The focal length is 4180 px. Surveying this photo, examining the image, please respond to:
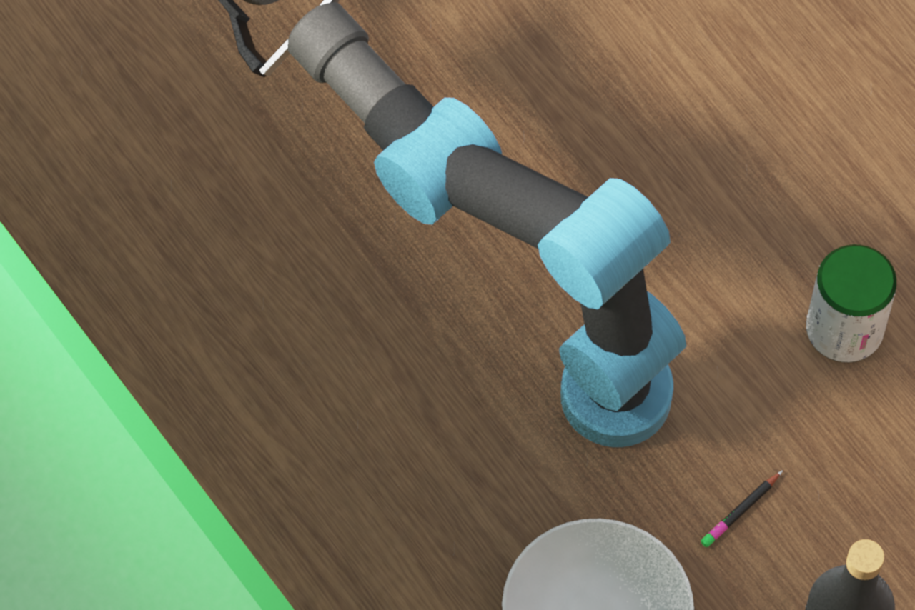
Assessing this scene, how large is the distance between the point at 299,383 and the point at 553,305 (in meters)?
0.253

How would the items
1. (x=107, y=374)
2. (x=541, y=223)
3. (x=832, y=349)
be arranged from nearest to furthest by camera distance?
(x=107, y=374), (x=541, y=223), (x=832, y=349)

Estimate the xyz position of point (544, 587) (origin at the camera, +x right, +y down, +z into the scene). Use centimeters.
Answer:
(7.9, 25.9, 382.8)

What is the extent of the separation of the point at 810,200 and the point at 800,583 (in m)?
0.395

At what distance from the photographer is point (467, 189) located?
372.9cm

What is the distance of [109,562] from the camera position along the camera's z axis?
11.948ft

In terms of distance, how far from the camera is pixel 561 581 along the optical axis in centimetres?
383.6

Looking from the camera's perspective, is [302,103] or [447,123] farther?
[302,103]

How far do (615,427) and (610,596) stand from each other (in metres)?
0.159

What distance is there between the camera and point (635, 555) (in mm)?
3830

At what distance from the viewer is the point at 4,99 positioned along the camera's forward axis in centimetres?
404.5

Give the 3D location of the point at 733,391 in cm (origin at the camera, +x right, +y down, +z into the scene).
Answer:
(26.0, 8.2, 393.0)

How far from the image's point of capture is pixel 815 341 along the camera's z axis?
3.934 m

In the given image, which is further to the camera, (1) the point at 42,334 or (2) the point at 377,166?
(2) the point at 377,166

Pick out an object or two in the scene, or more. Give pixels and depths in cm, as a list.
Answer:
- pen (739, 511): 386.9 cm

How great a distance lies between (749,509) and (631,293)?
287 millimetres

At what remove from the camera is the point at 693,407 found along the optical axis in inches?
154.42

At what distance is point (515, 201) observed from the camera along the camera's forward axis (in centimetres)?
370.2
